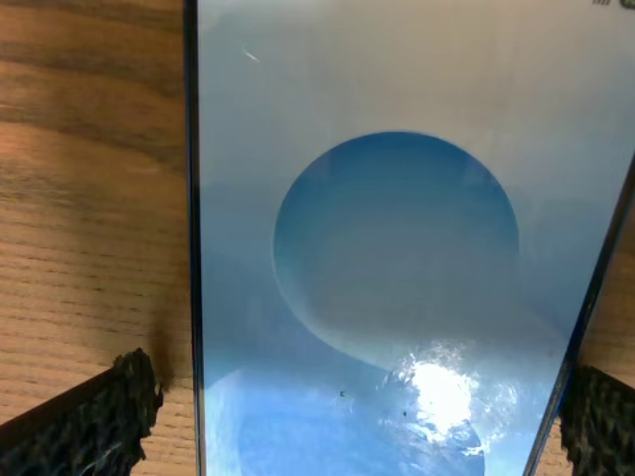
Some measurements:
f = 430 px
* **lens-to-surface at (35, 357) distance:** 0.107 m
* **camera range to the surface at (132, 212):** 0.090 m
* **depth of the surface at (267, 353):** 0.088 m
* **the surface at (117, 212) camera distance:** 0.090 m
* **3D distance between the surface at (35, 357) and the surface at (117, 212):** 0.045 m
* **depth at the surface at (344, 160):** 0.073 m
